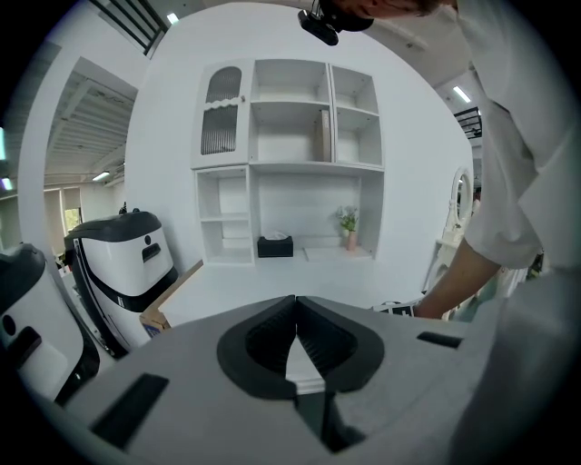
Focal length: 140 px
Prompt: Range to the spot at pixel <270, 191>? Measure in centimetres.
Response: 84.4 centimetres

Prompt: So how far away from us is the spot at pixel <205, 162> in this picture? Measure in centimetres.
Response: 54.3 centimetres

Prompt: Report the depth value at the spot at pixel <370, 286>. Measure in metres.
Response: 0.507 metres

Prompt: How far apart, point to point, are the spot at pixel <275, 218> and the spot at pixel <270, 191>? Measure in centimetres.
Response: 17.8 centimetres

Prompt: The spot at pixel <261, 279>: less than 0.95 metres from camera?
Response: yes

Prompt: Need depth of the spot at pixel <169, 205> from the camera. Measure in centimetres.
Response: 80.5 centimetres

